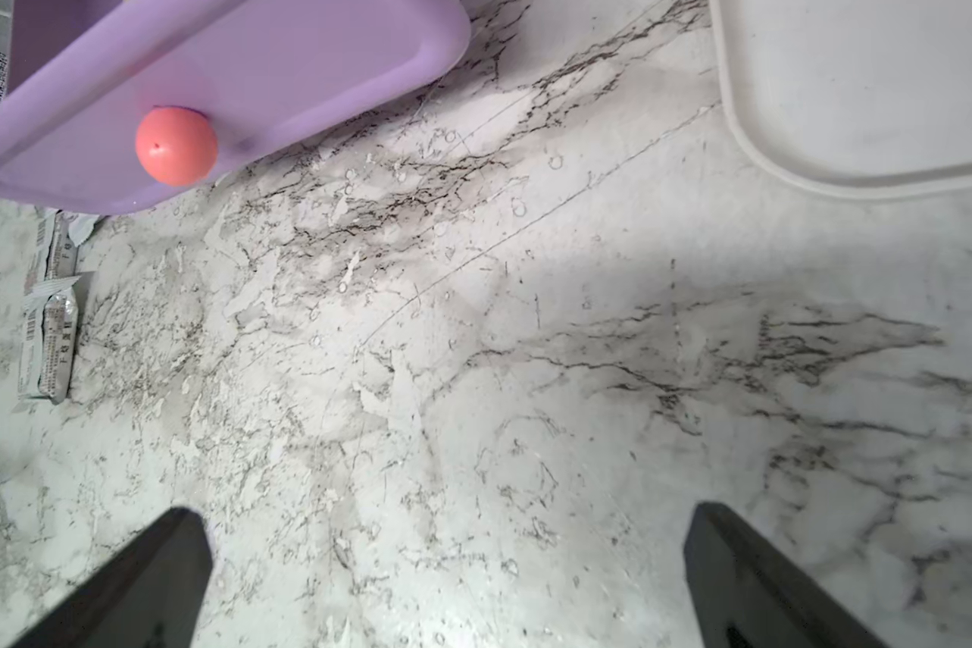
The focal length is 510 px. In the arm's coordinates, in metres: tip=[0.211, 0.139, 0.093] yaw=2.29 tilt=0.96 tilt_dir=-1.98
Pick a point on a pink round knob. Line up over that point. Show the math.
Pink round knob: pixel (175, 143)
Where the gripper would land: (585, 509)
Gap right in the image ≈ -0.087 m
Gap up in the image ≈ 0.097 m
Image right, in the arm's axes = (cos(yaw), sin(yaw)) = (cos(2.29), sin(2.29)) = (-0.659, 0.752)
Image up, in the arm's axes = (-sin(yaw), cos(yaw)) = (-0.752, -0.659)
Move = gap right · image right + gap up · image up = -0.087 · (-0.659, 0.752) + 0.097 · (-0.752, -0.659) = (-0.016, -0.129) m
New position = tip + move = (0.211, 0.139) + (-0.016, -0.129) = (0.195, 0.010) m
Length of the move = √((-0.016)² + (-0.129)²) = 0.130 m
Lined up before the move (within 0.02 m)? 0.130 ≥ 0.02, so no
